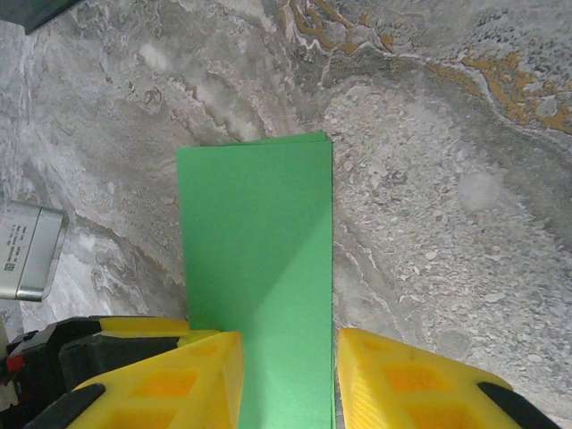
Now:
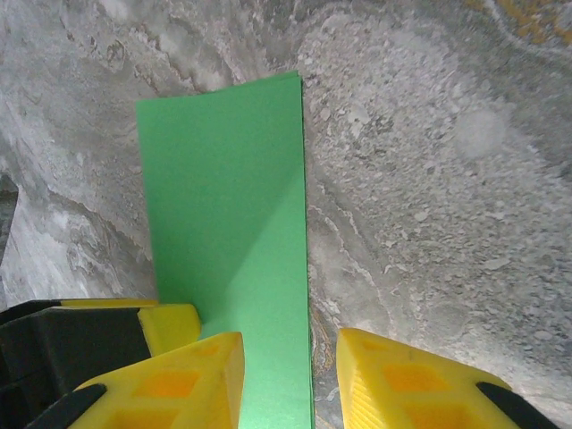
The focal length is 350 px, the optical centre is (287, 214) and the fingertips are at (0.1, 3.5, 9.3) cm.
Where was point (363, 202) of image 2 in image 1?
[380, 241]
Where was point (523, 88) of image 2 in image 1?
[512, 158]
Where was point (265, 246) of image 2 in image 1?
[292, 276]
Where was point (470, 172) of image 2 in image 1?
[472, 221]
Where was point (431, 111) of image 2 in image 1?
[439, 170]
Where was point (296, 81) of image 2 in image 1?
[328, 142]
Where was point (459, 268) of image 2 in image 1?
[464, 300]
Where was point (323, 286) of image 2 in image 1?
[345, 312]
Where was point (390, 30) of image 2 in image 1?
[404, 103]
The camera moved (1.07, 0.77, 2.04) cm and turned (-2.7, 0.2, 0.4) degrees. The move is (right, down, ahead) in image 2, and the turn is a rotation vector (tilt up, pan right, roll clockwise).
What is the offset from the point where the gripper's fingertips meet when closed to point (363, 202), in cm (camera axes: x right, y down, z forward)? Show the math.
Match in image 1: (380, 241)
Lens distortion: small
Without the rotation = (380, 241) rotated by (2.7, -0.2, -0.4) degrees = (379, 224)
Shift in y = 224 - 202 = 22 px
Pixels from centre = 224 - 214 = 10 px
Depth = (focal length * move down - pixels from centre * move ahead) / shift = (350 * 0.77 - 10 * 2.04) / 22 = (269.5 - 20.4) / 22 = 249.1 / 22 = 11.3 cm
Right of the camera = (x - centre x) * depth / focal length = (363 - 287) * 11.3 / 350 = 2.5 cm
Down from the camera = (y - centre y) * depth / focal length = (202 - 214) * 11.3 / 350 = -0.4 cm
Offset = (right, down, depth) - fingertips = (2.5, -0.4, 11.3) - (0.1, 3.5, 9.3) = (2.4, -3.9, 2.0) cm
Would closing now pinch that exact spot? no
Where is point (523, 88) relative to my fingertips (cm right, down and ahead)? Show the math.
Match in image 1: (512, 158)
Lens distortion: small
Without the rotation = (512, 158) rotated by (2.7, -0.2, -0.4) degrees = (512, 140)
Shift in y = 140 - 88 = 52 px
Pixels from centre = 140 - 214 = -74 px
Depth = (focal length * move down - pixels from centre * move ahead) / shift = (350 * 0.77 - (-74) * 2.04) / 52 = (269.5 - (-150.96)) / 52 = 420.46 / 52 = 8.1 cm
Right of the camera = (x - centre x) * depth / focal length = (523 - 287) * 8.1 / 350 = 5.5 cm
Down from the camera = (y - centre y) * depth / focal length = (88 - 214) * 8.1 / 350 = -2.9 cm
Offset = (right, down, depth) - fingertips = (5.5, -2.9, 8.1) - (0.1, 3.5, 9.3) = (5.4, -6.4, -1.2) cm
Would closing now pinch that exact spot? no
